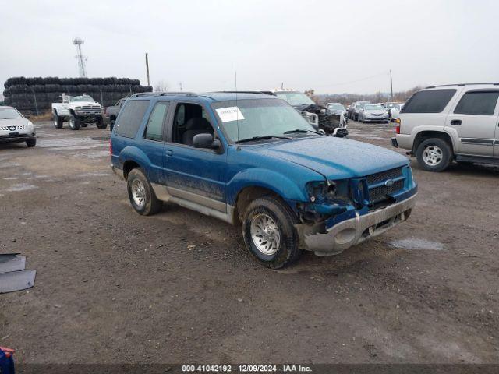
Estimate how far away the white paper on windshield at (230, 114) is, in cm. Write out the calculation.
Opposite edges: (218, 115), (241, 112)
True size: about 28.2 cm
Size in pixels = sqrt((241 - 218)^2 + (115 - 112)^2) = 23 px
Focal length: about 390 px
Distance = focal length * true size / size in pixels = 390 * 28.2 / 23 = 478.2 cm
